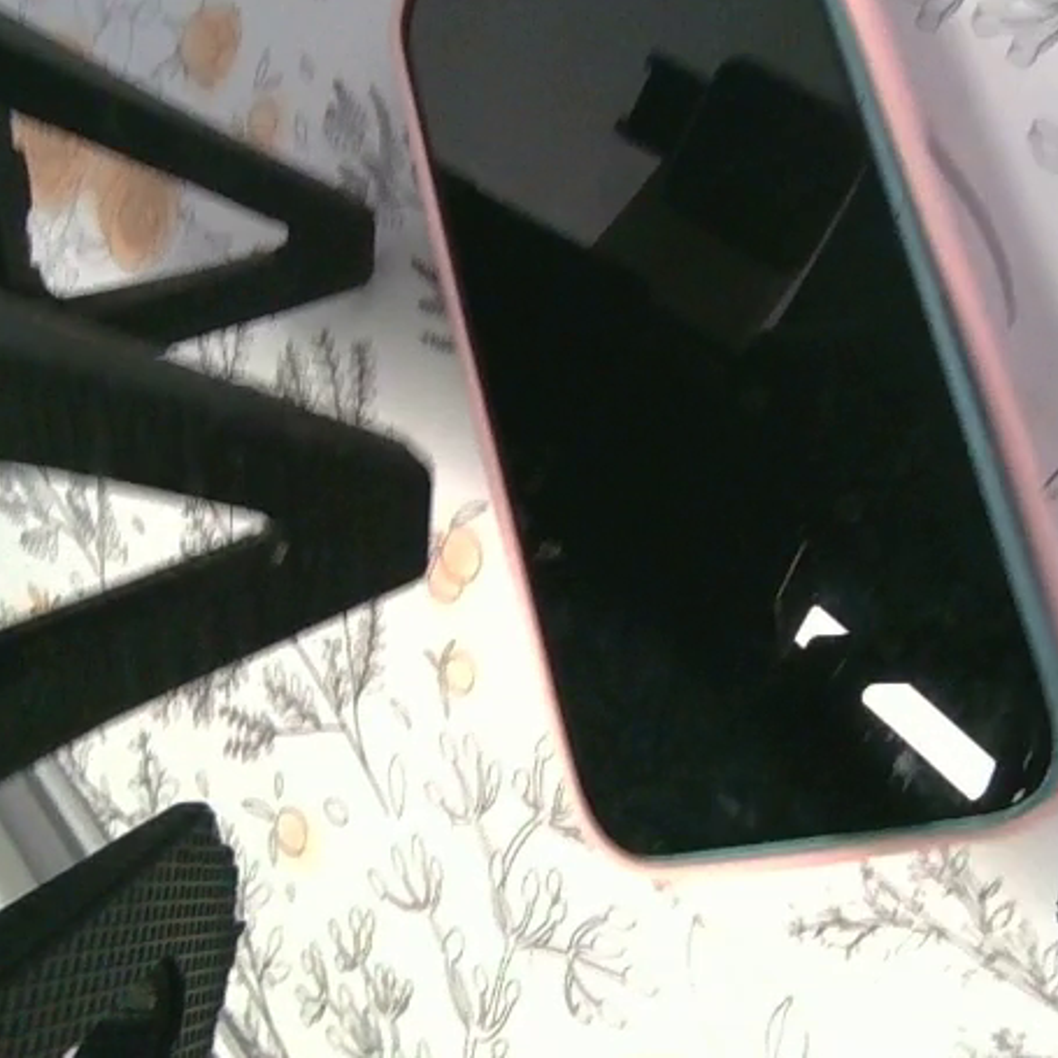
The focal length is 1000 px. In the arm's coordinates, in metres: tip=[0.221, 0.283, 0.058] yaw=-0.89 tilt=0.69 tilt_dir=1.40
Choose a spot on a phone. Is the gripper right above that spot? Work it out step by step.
Phone: at (815, 696)
Going straight down, the gripper lands at: (806, 785)
Gap right in the picture ≈ 0.002 m
Gap up in the picture ≈ 0.012 m
Picture right, in the arm's axes = (cos(yaw), sin(yaw)) = (cos(-0.89), sin(-0.89)) = (0.629, -0.777)
Picture up, in the arm's axes = (-sin(yaw), cos(yaw)) = (0.777, 0.629)
Move = gap right * picture right + gap up * picture up = 0.002 * (0.629, -0.777) + 0.012 * (0.777, 0.629) = (0.011, 0.006) m
New position = tip + move = (0.221, 0.283) + (0.011, 0.006) = (0.232, 0.289) m
Distance to move = sqrt(0.011^2 + 0.006^2) = 0.013 m
Lined up (within 0.02 m)? 0.013 < 0.02, so yes
